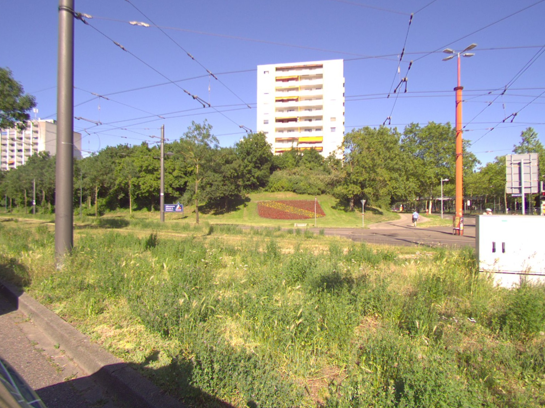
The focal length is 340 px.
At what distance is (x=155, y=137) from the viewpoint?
61.5ft

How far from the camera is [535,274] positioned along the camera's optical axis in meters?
6.26

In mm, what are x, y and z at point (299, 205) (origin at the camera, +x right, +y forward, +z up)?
(3912, 48966, -190)

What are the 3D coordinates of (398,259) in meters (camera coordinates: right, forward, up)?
(3.45, 9.25, -1.48)

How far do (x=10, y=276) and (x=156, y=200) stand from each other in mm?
56009

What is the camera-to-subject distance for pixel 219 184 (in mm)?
43763

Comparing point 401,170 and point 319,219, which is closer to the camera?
point 319,219

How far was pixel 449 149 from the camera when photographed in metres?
67.9

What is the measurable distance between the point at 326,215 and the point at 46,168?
41646 mm

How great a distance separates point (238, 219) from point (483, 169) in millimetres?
62734

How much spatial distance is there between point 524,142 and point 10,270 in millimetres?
66797

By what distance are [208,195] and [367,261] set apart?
3605cm

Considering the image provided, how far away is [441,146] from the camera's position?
6796cm

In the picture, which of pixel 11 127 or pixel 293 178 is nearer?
pixel 11 127

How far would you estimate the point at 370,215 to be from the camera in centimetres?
4860

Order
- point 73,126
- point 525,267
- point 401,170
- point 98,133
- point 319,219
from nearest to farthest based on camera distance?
1. point 525,267
2. point 73,126
3. point 98,133
4. point 319,219
5. point 401,170

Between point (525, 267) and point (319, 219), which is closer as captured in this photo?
point (525, 267)

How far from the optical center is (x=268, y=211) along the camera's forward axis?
4644cm

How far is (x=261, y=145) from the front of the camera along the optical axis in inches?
2058

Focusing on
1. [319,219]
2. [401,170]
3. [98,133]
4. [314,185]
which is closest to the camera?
[98,133]

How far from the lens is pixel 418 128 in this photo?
72.6 meters

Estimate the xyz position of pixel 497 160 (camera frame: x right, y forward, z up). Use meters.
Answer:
(44.61, 66.95, 8.43)

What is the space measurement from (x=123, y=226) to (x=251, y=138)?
3195 centimetres
